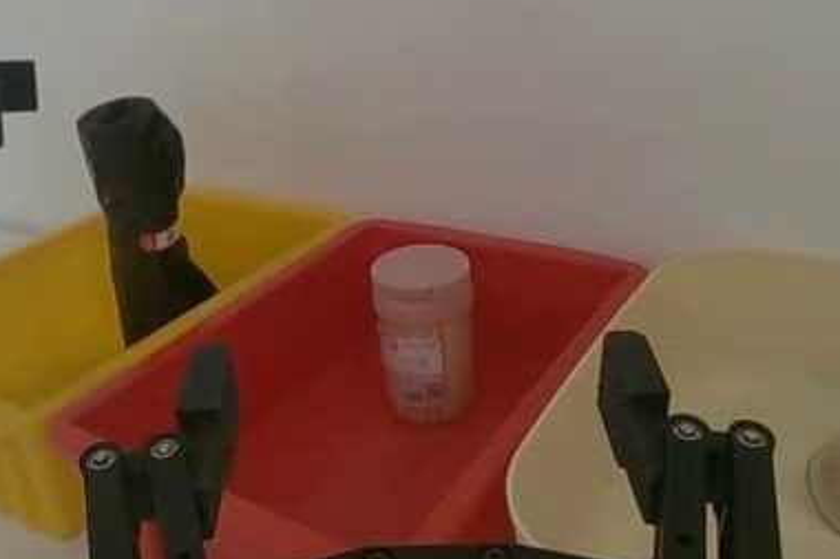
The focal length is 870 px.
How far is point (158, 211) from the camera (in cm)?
47.6
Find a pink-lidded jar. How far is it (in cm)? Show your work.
Pixel: (421, 286)
Endpoints: (421, 246), (425, 420)
Apparent size = sqrt((425 - 421)**2 + (420 - 246)**2) = 174 px
Physical size ~ 8.9 cm
Distance = focal length * physical size / apparent size = 870 * 8.9 / 174 = 44.5 cm
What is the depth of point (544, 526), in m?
0.307
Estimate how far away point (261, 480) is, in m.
0.420
